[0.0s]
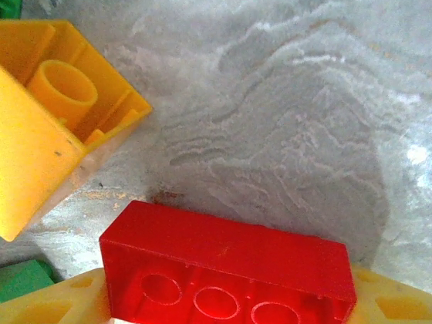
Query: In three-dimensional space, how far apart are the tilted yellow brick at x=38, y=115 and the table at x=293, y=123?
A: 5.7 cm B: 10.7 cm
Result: A
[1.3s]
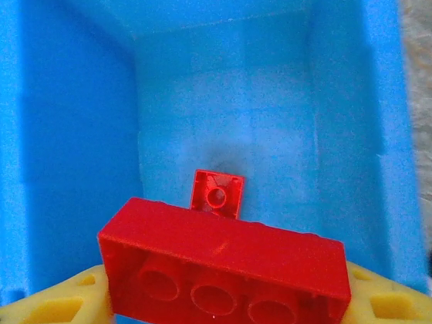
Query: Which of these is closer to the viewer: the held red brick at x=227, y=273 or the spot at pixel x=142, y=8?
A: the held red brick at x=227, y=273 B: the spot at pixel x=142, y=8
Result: A
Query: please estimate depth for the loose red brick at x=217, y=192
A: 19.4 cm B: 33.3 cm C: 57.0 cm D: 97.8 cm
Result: A
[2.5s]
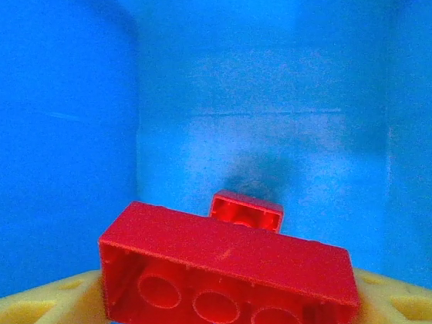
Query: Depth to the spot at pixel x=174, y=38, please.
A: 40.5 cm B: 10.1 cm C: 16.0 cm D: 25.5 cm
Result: C
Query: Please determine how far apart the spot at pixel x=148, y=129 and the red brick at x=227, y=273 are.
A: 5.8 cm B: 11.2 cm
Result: B
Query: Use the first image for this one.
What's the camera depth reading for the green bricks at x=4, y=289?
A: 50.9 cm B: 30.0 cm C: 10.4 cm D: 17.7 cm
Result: C
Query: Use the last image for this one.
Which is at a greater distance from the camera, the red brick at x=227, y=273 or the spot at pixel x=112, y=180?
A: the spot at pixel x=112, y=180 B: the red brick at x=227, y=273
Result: A
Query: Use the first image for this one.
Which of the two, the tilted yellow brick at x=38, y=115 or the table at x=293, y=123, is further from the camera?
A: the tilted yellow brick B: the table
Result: B
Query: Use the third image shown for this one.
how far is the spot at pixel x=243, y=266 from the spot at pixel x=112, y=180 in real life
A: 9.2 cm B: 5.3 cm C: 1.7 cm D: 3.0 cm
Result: A
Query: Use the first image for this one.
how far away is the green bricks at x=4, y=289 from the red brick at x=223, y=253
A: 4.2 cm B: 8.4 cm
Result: B
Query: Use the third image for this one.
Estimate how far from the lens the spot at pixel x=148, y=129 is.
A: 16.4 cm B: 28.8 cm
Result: A
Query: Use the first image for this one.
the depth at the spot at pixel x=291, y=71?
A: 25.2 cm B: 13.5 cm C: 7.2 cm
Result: C
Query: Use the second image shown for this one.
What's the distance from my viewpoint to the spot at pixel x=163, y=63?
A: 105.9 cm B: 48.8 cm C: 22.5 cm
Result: C
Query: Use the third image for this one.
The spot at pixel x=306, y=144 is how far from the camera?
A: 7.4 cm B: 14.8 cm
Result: B
